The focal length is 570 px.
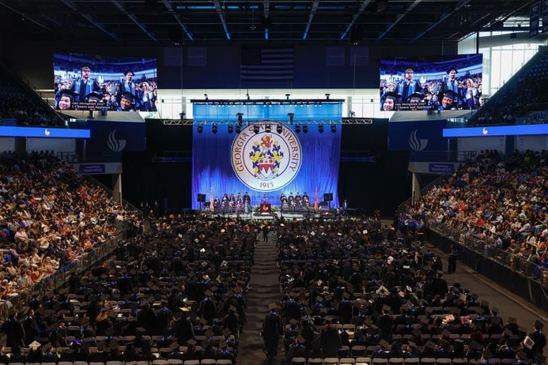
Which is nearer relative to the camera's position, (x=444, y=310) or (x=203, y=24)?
(x=444, y=310)

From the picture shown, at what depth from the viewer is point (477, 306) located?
14.9m

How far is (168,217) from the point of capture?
3331 centimetres

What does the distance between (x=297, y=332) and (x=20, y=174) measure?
21.9 metres

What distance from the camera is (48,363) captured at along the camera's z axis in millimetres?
11189

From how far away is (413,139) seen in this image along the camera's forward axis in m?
39.7

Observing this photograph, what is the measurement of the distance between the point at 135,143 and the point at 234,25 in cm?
1054

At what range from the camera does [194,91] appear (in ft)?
139

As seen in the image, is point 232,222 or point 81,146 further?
point 81,146

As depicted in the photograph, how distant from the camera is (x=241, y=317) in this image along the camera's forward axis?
51.4 ft

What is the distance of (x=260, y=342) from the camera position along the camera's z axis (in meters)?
15.3

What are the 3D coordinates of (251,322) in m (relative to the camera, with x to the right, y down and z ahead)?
(-0.68, 4.14, 16.83)

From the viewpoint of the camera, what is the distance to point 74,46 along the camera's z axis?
137 ft

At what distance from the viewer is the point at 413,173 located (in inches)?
1564

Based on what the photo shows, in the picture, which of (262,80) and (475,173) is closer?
(475,173)

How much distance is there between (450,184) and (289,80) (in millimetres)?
14072

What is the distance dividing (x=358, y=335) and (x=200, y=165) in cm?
2795

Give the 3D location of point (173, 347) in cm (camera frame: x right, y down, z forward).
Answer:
(-214, 352, 1218)

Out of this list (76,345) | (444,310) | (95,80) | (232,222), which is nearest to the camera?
(76,345)

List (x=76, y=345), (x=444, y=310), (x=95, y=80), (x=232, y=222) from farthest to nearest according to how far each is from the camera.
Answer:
(x=95, y=80), (x=232, y=222), (x=444, y=310), (x=76, y=345)

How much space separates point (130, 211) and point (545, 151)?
24.2 meters

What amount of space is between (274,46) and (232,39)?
313 centimetres

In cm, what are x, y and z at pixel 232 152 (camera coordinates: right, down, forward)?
(-292, -212, 3978)
